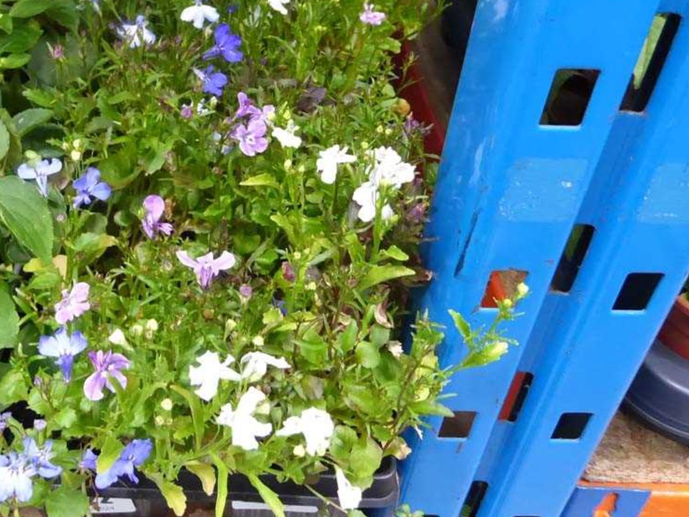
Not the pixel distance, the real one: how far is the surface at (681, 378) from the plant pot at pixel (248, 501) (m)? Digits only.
0.267
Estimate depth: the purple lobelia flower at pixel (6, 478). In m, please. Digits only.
0.544
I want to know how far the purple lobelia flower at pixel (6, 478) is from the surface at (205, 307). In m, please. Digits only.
0.133
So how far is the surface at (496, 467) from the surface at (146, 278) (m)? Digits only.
0.243
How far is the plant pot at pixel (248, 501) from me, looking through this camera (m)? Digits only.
0.599
